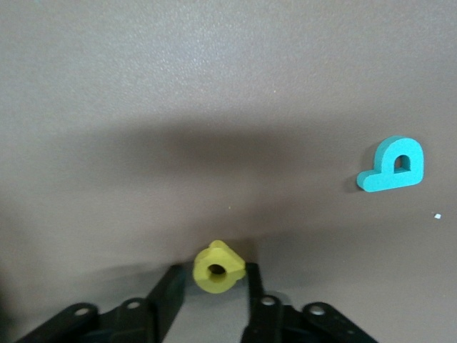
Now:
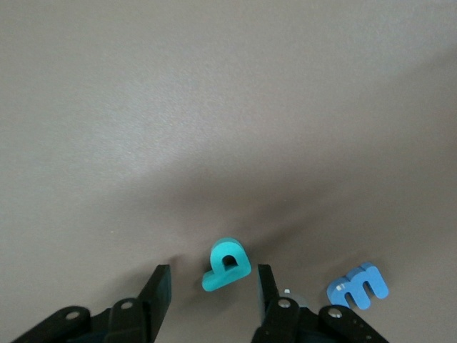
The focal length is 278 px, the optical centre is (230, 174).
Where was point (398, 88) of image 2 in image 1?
out of view
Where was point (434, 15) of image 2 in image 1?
out of view
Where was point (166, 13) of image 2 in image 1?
out of view
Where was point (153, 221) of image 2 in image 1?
[325, 91]
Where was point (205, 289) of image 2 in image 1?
[363, 187]
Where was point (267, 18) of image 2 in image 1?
out of view
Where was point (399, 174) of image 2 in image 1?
out of view
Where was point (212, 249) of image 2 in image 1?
[386, 143]
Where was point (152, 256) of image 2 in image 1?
[310, 134]
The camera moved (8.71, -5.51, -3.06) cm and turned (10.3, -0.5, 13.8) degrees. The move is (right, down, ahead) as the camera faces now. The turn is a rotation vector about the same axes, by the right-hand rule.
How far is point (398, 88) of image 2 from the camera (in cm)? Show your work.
Match in image 1: out of view, so can't triangulate
Estimated depth ~ 18.0 cm
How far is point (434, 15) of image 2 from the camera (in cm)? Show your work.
Match in image 1: out of view, so can't triangulate
Estimated depth ~ 17.9 cm
